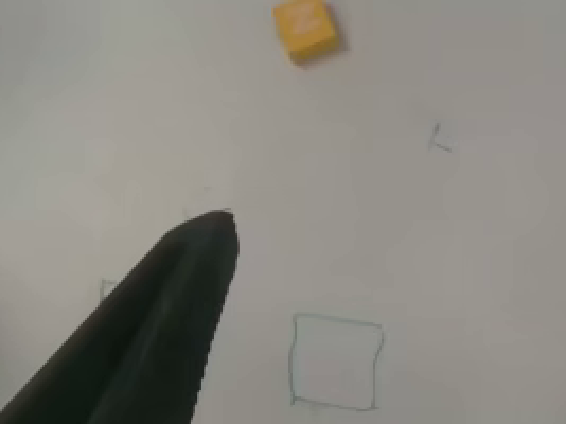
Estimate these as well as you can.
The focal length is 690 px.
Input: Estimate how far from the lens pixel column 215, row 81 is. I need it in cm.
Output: 42.5 cm
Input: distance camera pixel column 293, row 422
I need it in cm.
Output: 37.7 cm
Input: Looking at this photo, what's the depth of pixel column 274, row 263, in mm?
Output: 397 mm
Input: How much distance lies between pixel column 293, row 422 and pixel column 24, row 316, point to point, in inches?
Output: 6.4 in
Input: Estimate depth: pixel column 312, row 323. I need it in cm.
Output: 38.6 cm
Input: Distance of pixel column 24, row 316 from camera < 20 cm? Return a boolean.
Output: false
